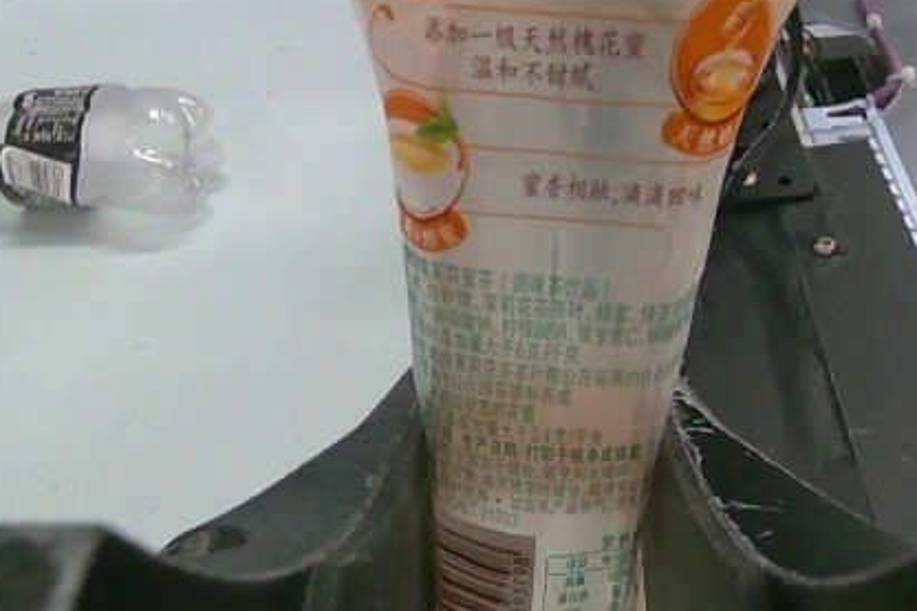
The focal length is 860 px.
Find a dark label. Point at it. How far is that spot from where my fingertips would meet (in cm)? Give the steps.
Where the fingertips would meet: at (545, 376), depth: about 14.9 cm
Dark label: at (36, 162), depth: about 40.7 cm
Ahead = object depth - fingertip depth = 40.7 - 14.9 = 25.8 cm
Right of the fingertips: about -24.6 cm
Down from the fingertips: about -7.1 cm
Straight-line distance = sqrt(ahead^2 + right^2 + down^2) = sqrt(25.8^2 + (-24.6)^2 + (-7.1)^2) = 36.3 cm
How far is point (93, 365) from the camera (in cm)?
38.8
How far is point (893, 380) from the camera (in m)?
0.351
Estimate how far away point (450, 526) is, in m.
0.114
